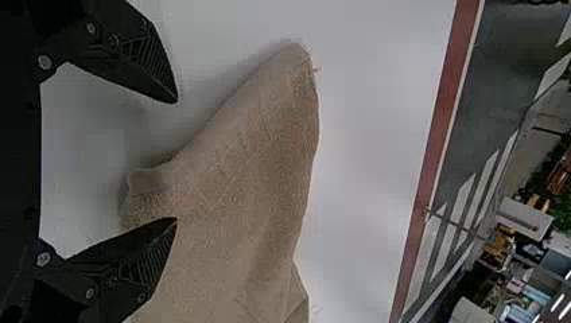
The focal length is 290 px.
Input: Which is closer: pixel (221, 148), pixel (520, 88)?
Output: pixel (221, 148)
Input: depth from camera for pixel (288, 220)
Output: 0.312 m
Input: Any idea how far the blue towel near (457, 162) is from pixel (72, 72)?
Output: No blue towel in view, so I can't say.
